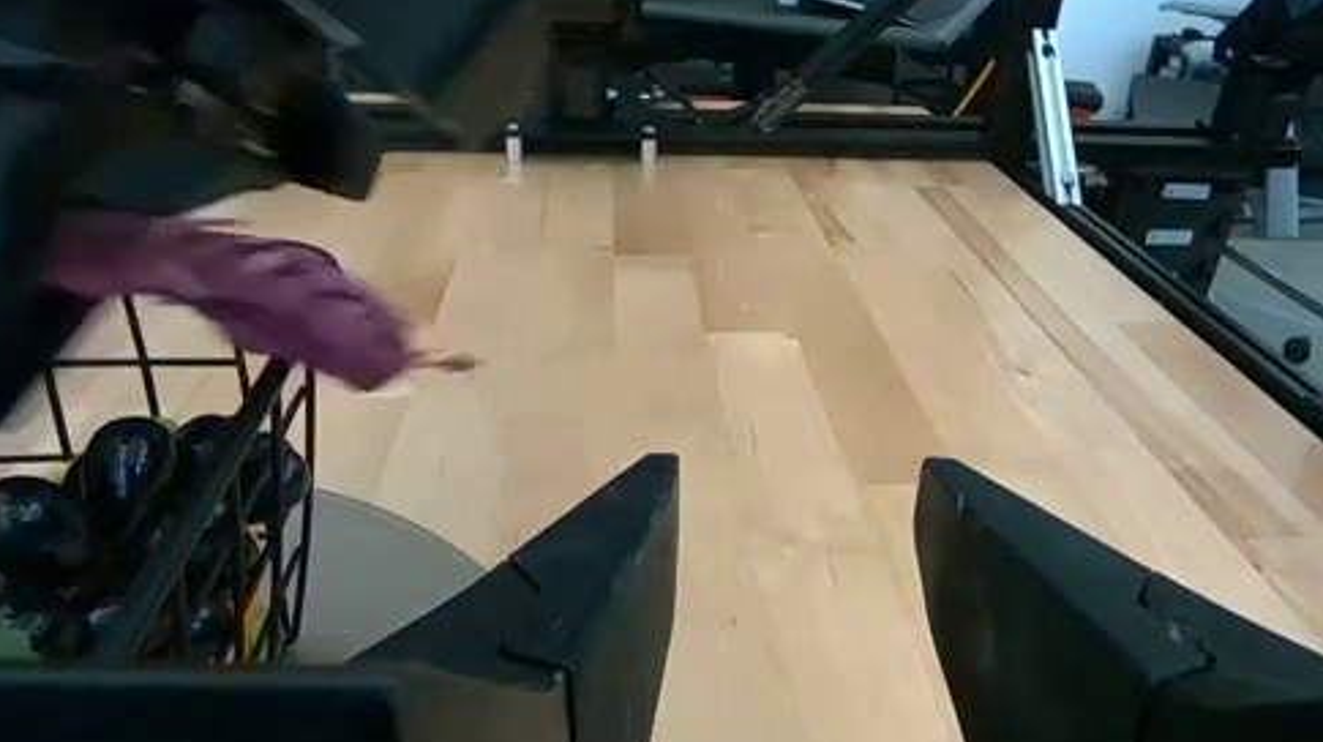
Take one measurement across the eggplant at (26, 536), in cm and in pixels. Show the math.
Physical size ≈ 2.0 cm
Edges: (14, 575), (44, 481)
Size in pixels = √((44 − 14)² + (575 − 481)²) = 99 px
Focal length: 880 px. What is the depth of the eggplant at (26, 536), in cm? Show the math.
Distance = focal length × physical size / size in pixels = 880 × 2.0 / 99 = 17.8 cm
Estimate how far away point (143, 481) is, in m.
0.20
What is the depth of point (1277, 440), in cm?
44.1
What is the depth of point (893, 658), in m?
0.30
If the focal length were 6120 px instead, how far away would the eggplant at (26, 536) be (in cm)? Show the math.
Distance = focal length × physical size / size in pixels = 6120 × 2.0 / 99 = 123.6 cm
